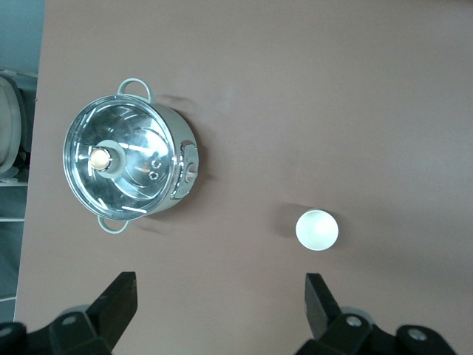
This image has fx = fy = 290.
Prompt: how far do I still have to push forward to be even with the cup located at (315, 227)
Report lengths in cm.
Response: approximately 38.3 centimeters

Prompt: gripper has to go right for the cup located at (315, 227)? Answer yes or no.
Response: yes

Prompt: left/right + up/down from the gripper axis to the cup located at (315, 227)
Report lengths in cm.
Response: 15.8 centimeters right / 6.2 centimeters down

